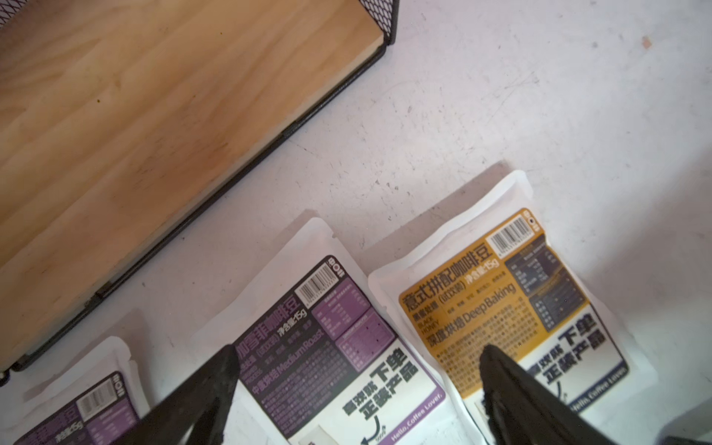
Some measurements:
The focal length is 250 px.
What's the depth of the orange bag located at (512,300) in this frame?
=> The image puts the orange bag located at (512,300) at a depth of 126 millimeters.
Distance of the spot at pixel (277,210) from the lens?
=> As far as I can tell, the spot at pixel (277,210) is 146 millimeters from the camera.
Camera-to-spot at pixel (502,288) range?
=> Measured from the camera, the spot at pixel (502,288) is 127 millimeters away.
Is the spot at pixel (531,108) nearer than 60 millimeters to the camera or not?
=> No
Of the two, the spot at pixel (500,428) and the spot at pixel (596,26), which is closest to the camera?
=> Looking at the spot at pixel (500,428) and the spot at pixel (596,26), the camera sits closer to the spot at pixel (500,428).
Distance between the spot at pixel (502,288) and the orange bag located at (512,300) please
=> The spot at pixel (502,288) and the orange bag located at (512,300) are 7 millimeters apart.
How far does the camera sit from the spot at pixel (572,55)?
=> The camera sees the spot at pixel (572,55) at a depth of 138 millimeters.
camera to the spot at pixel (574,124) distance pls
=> Seen from the camera, the spot at pixel (574,124) lies at a depth of 136 millimeters.
